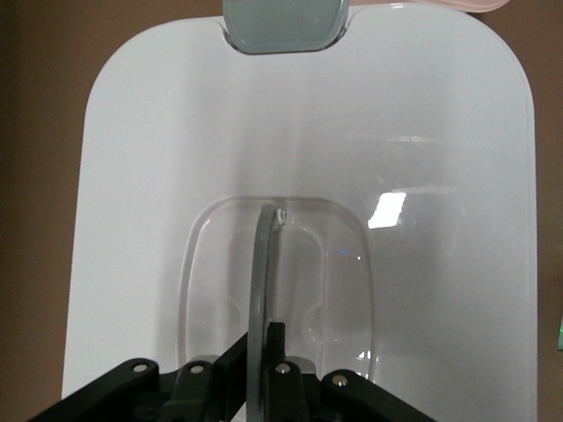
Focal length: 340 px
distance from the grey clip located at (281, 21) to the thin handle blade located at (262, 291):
14.7 cm
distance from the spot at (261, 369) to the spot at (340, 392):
3.3 cm
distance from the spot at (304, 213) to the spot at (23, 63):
47.4 cm
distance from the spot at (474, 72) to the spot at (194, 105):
15.2 cm
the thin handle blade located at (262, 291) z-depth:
13.6 cm
